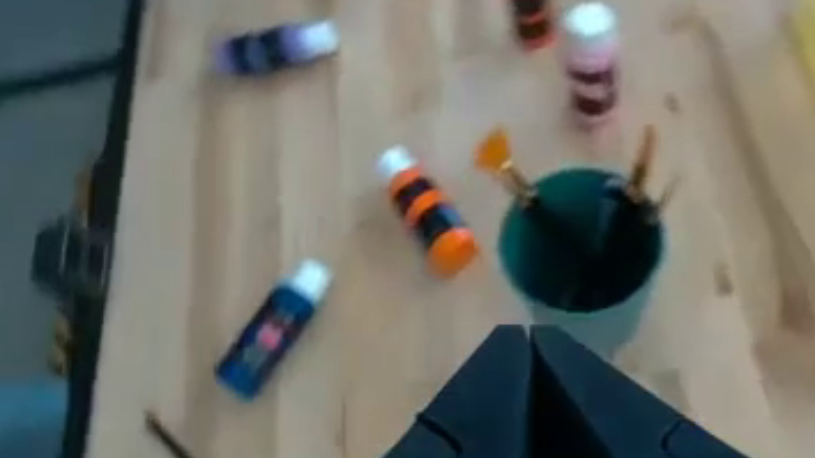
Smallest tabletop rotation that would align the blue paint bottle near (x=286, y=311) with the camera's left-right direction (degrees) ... 55°
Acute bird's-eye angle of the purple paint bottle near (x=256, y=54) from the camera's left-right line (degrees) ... 5°
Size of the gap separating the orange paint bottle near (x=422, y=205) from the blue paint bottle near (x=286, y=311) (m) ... 0.062 meters
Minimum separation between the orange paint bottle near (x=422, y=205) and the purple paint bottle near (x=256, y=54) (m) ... 0.133 meters
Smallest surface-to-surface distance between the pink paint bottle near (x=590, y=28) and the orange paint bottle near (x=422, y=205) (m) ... 0.115 meters
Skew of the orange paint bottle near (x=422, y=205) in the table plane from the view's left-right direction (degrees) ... 63°
